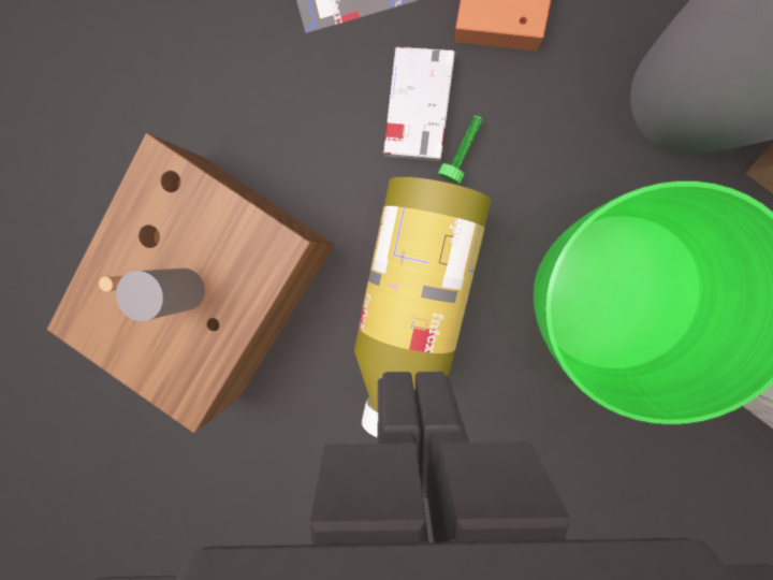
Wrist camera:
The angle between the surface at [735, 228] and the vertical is 8 deg.
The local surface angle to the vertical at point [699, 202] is 7 deg.
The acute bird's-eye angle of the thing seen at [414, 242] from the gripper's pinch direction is 78 deg.
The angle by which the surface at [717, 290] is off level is 77 deg.
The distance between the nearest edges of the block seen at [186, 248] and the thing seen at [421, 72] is 2.5 in.
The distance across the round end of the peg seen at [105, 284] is 0.3 in.
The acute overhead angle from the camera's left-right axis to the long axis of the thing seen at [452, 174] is 64 deg.
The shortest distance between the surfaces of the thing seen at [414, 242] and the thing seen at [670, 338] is 1.3 in.
